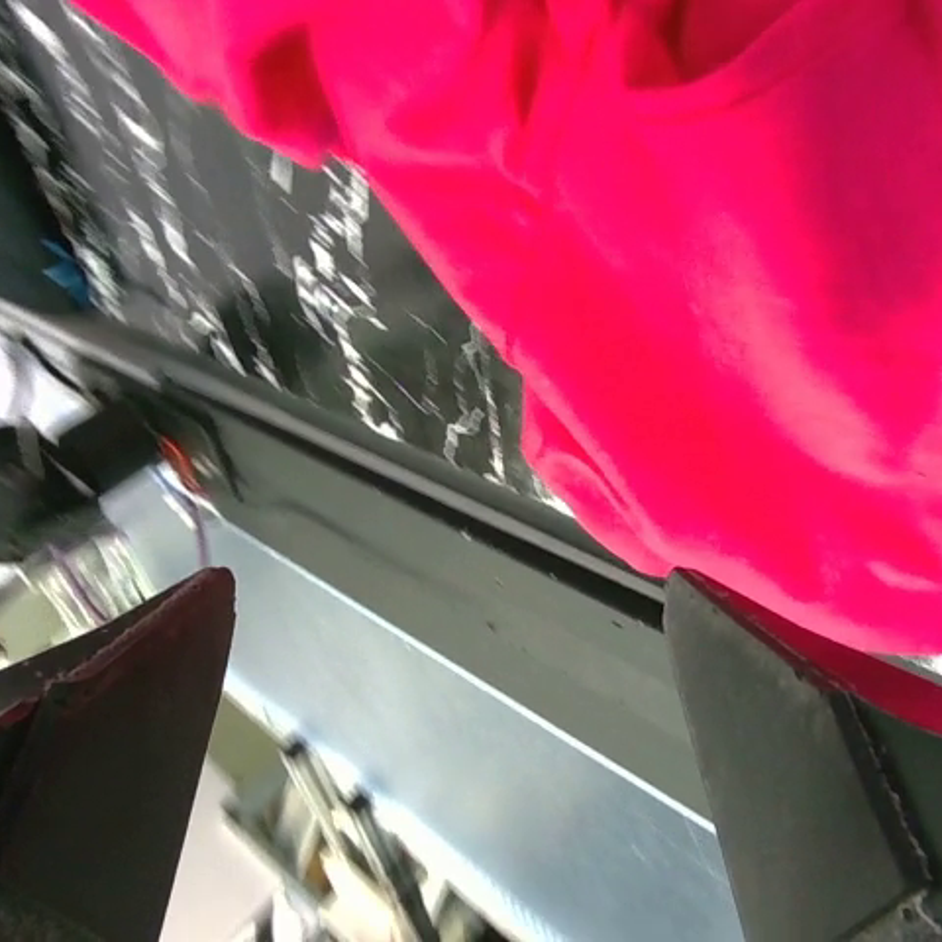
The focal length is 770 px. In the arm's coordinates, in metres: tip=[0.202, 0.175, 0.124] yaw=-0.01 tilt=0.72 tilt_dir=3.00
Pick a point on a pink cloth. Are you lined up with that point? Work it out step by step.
Pink cloth: at (758, 246)
Spot straight below the gripper: (687, 358)
Offset right in the image: about 0.012 m
Offset up in the image: about 0.037 m
Image right, in the arm's axes = (cos(yaw), sin(yaw)) = (cos(-0.01), sin(-0.01)) = (1.000, -0.010)
Image up, in the arm's axes = (-sin(yaw), cos(yaw)) = (0.010, 1.000)
Move = offset right * image right + offset up * image up = 0.012 * (1.000, -0.010) + 0.037 * (0.010, 1.000) = (0.012, 0.037) m
Goal = tip + move = (0.202, 0.175) + (0.012, 0.037) = (0.214, 0.212) m
Distance to move = sqrt(0.012^2 + 0.037^2) = 0.039 m
Lined up (within 0.02 m)? 0.039 >= 0.02, so no
